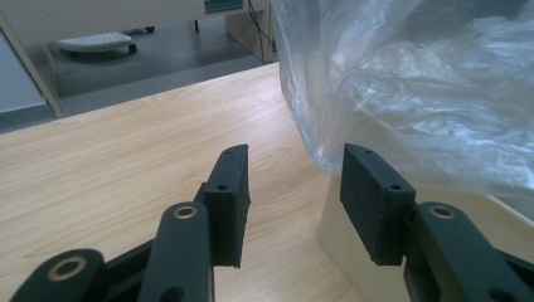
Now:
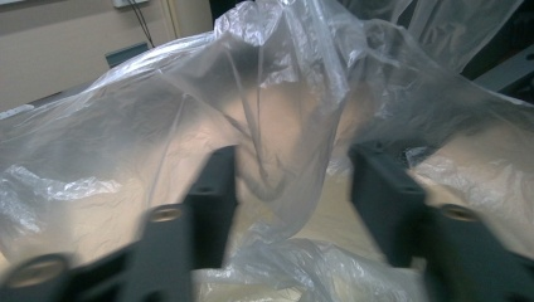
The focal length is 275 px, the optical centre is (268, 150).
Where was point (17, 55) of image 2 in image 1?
out of view
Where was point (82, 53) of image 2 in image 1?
out of view
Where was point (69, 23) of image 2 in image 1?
out of view
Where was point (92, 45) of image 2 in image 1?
out of view
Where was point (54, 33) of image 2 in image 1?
out of view
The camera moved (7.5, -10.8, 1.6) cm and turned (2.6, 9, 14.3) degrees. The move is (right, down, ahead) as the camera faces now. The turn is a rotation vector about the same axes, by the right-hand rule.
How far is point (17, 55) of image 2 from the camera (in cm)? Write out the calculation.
In image 1: out of view, so can't triangulate
Depth ≈ 103.7 cm
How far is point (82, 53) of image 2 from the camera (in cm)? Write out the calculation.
In image 1: out of view, so can't triangulate
Depth ≈ 118.3 cm
